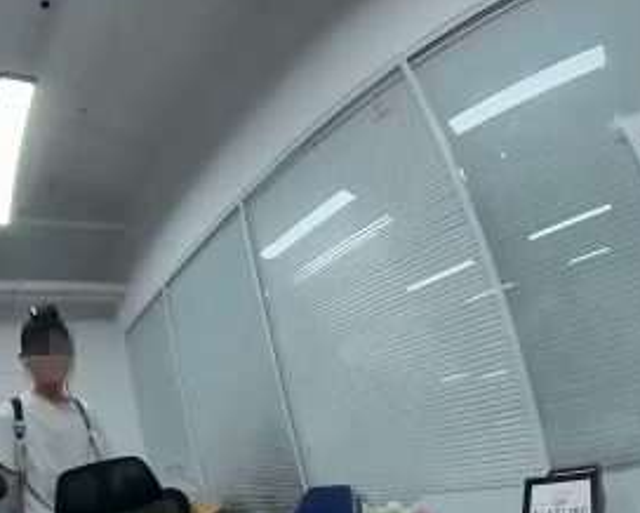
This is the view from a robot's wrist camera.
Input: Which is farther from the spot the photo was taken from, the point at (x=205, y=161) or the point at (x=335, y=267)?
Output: point at (x=205, y=161)
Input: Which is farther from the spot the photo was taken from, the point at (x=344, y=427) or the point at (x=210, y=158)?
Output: point at (x=210, y=158)
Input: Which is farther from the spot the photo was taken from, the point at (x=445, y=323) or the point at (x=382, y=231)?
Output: point at (x=382, y=231)
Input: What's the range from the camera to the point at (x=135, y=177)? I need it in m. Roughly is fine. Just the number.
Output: 3.5
